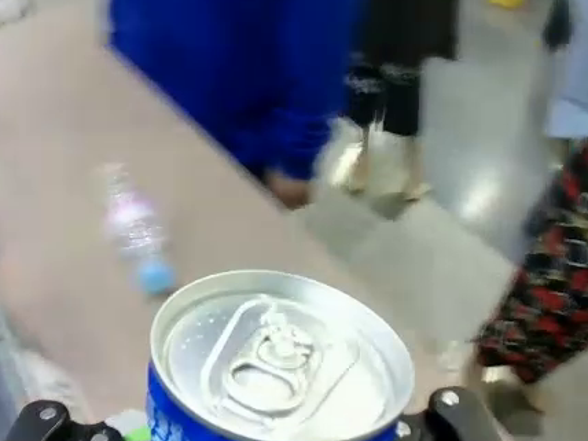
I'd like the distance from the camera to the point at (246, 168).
around 83.0 centimetres

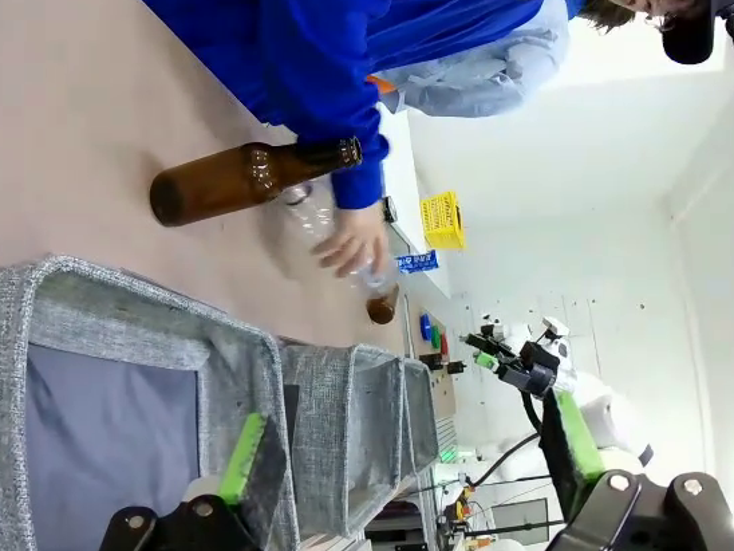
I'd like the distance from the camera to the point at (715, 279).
around 262.8 centimetres

